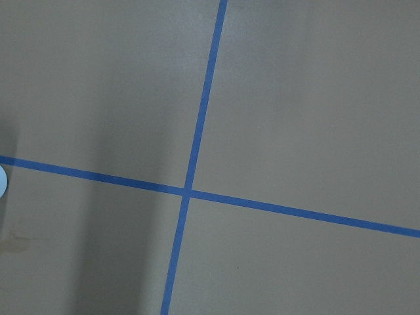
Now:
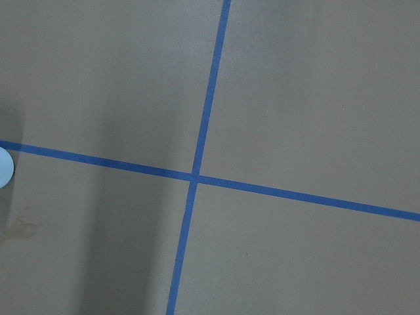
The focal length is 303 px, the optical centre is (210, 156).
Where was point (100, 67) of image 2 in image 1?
[94, 82]
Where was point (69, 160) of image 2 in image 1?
[62, 174]
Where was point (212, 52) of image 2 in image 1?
[205, 68]
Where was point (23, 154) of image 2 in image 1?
[17, 168]
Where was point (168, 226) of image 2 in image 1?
[160, 240]
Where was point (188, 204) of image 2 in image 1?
[180, 218]
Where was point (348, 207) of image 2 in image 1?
[337, 221]
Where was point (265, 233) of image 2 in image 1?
[256, 247]
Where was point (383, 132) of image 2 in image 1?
[372, 148]
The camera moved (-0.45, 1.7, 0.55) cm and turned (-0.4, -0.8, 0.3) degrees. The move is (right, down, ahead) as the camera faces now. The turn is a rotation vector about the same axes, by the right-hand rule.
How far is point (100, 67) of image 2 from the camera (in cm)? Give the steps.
Match in image 1: (94, 82)
Lens distortion: small
With the camera's turn undone = (94, 82) rotated by (0.4, 0.8, -0.3) degrees = (98, 81)
Parallax in y = 81 - 67 = 14 px
Pixels from centre = 81 - 156 = -75 px
Depth = (focal length · move down - pixels from centre · move ahead) / parallax = (303 · 1.7 - (-75) · 0.55) / 14 = (515.1 - (-41.25)) / 14 = 556.35 / 14 = 39.7 cm
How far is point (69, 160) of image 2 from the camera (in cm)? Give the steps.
Match in image 1: (62, 174)
Lens distortion: small
With the camera's turn undone = (62, 174) rotated by (0.4, 0.8, -0.3) degrees = (67, 173)
Parallax in y = 173 - 160 = 13 px
Pixels from centre = 173 - 156 = 17 px
Depth = (focal length · move down - pixels from centre · move ahead) / parallax = (303 · 1.7 - 17 · 0.55) / 13 = (515.1 - 9.35) / 13 = 505.75 / 13 = 38.9 cm
